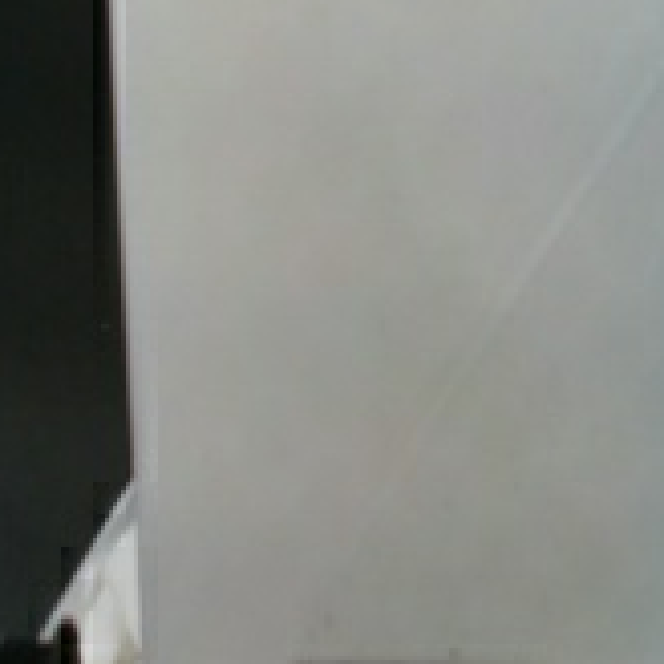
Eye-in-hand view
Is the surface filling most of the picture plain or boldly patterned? plain
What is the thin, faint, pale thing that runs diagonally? a light streak or line
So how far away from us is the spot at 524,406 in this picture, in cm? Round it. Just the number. 5
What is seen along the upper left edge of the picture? a dark, nearly black area
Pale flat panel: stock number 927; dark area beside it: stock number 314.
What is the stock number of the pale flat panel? 927
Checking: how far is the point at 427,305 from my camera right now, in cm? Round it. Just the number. 5
